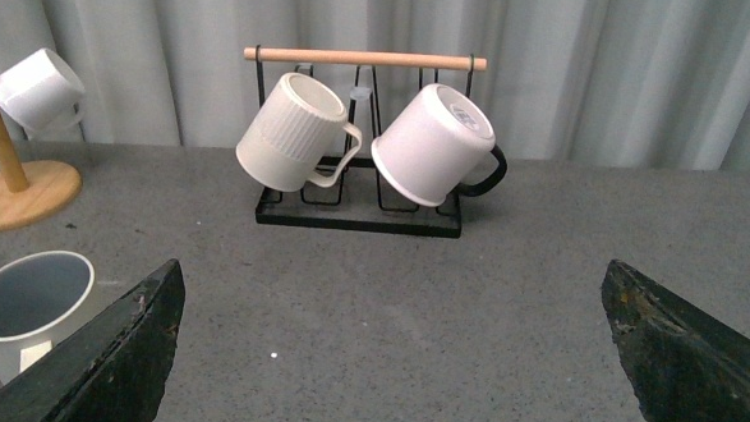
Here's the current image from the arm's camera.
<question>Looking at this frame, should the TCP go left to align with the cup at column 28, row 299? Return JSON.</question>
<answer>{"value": true}</answer>
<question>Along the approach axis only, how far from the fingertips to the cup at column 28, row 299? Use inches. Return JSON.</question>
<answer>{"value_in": 7.5}</answer>
